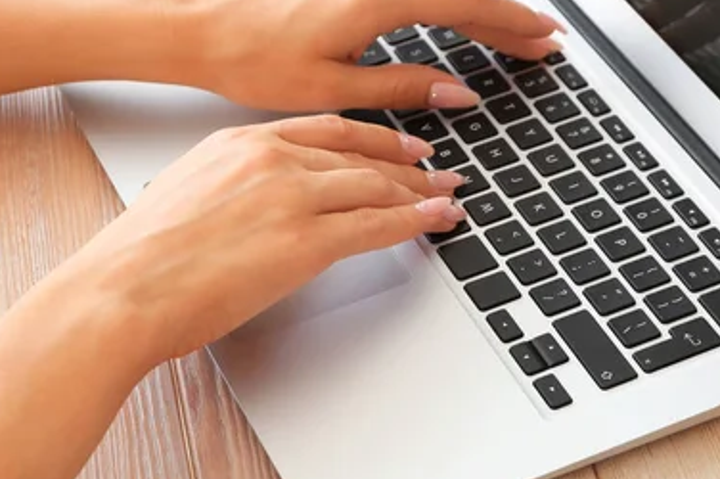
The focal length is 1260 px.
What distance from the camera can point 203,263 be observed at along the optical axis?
69 centimetres

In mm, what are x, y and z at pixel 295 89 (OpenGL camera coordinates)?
(-42, 98, -822)

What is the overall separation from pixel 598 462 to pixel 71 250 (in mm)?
338

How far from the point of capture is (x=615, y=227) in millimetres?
766

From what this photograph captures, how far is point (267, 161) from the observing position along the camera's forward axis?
0.73 meters

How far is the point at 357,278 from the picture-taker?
0.75 m

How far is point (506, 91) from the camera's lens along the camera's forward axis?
85 cm

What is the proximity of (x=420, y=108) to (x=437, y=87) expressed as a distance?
0.02m

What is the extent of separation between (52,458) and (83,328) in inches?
2.8

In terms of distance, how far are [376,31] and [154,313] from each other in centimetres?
26

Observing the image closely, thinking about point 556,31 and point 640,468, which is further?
point 556,31

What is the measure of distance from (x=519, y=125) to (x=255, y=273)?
230 mm

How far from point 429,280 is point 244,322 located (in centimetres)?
11

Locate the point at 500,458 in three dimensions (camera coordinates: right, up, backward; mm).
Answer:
(74, -116, -668)

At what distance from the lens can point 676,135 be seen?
0.82 meters

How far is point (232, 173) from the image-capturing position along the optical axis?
72 cm

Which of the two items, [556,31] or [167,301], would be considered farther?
[556,31]

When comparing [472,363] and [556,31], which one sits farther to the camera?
[556,31]

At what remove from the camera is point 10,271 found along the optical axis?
0.76 m

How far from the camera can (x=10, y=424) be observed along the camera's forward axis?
62cm

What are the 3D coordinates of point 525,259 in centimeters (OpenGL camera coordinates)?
(10, -1, -75)
